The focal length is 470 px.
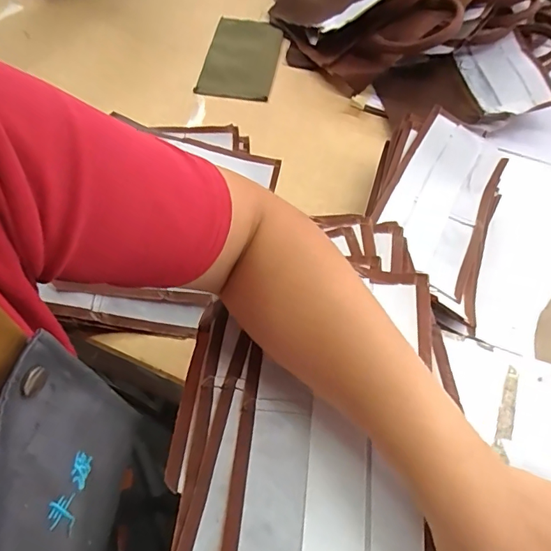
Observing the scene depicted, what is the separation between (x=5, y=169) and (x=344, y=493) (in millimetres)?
248

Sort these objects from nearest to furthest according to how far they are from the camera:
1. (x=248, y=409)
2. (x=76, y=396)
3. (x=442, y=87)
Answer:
(x=76, y=396) < (x=248, y=409) < (x=442, y=87)

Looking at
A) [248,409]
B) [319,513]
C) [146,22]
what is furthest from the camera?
[146,22]

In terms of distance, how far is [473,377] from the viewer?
33.4cm

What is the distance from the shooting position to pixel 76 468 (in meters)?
0.240

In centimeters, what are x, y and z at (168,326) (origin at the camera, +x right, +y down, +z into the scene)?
(-11.1, 5.3, 48.9)

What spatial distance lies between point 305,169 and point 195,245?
0.416 m

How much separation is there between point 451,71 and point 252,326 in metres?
0.588

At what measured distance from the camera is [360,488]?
0.926 feet

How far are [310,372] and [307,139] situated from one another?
17.89 inches

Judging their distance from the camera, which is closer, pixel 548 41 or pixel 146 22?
pixel 548 41

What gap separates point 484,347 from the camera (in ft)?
1.141

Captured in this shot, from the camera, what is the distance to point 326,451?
29.3 cm

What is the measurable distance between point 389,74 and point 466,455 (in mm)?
618

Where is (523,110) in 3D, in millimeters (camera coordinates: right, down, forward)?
(333, -222, 632)

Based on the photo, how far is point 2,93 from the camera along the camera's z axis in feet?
0.623

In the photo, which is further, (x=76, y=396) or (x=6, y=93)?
(x=76, y=396)

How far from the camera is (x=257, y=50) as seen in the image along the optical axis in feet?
2.411

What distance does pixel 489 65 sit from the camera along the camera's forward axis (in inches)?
26.84

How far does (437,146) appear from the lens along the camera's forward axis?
0.541 m

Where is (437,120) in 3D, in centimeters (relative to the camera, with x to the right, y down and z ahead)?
(18.6, -17.8, 54.0)

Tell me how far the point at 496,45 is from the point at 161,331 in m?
0.631
